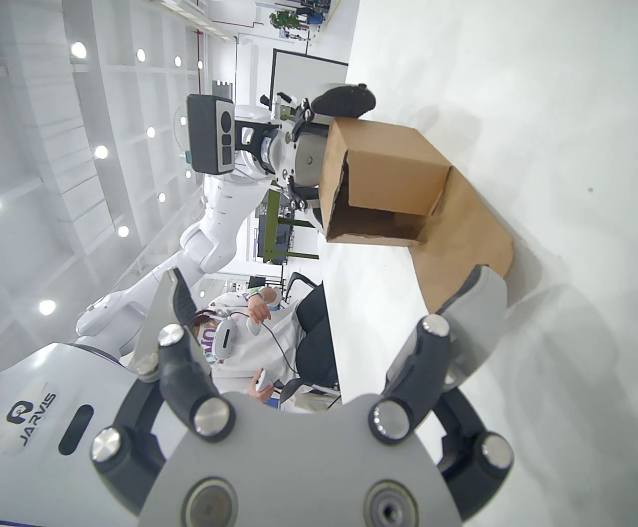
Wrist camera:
farther from camera: point (522, 48) or point (310, 69)?
point (310, 69)

What depth does the camera see point (287, 11) at, in millimetres? No need to be exact.
3820mm

depth check: point (551, 120) beyond point (349, 162)? Return a boolean.
false

farther from camera: point (99, 459) than point (98, 214)? Return a boolean.
false

